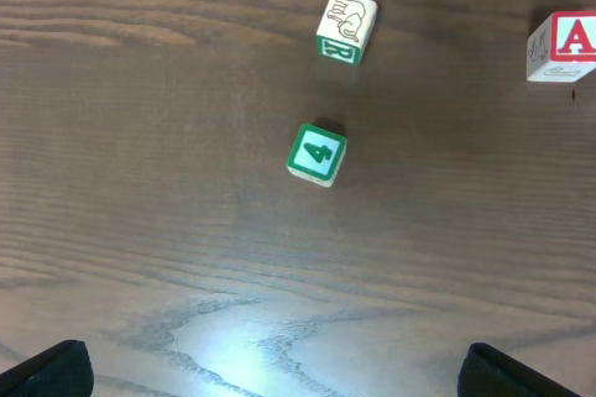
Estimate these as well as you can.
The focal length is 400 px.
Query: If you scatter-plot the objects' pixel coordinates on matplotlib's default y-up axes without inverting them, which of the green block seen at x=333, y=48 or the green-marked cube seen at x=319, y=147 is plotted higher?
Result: the green-marked cube
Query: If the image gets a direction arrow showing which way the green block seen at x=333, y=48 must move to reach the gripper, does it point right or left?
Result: left
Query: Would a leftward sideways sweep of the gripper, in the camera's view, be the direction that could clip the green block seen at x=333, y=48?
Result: no
